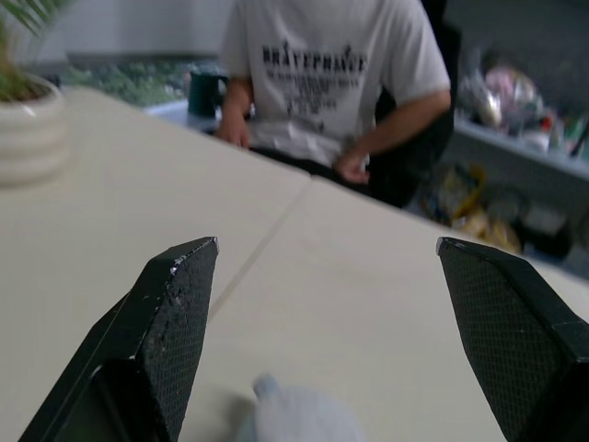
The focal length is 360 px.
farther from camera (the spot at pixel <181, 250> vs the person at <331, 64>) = person at <331, 64>
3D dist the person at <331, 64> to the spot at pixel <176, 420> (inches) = 36.7
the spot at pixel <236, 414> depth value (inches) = 8.2
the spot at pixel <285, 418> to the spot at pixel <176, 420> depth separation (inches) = 3.6
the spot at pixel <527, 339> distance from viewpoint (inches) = 2.6
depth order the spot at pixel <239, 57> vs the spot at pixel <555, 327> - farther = spot at pixel <239, 57>
